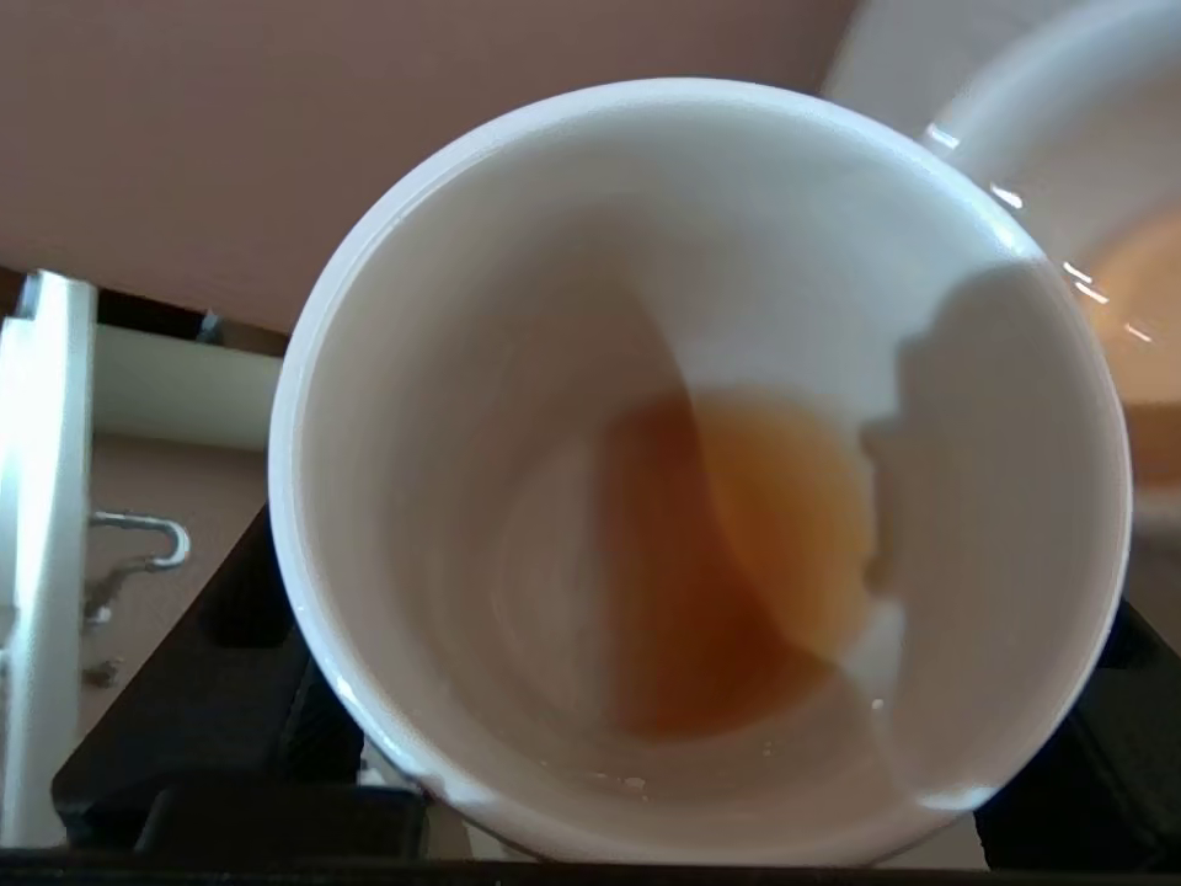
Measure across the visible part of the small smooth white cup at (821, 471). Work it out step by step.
Actual size ≈ 8.2 cm
Opposite edges: (270, 471), (1127, 471)
Size in the image = 1127 - 270 = 857 px
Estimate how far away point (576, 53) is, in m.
0.35
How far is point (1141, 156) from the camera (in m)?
0.18
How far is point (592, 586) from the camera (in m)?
0.14
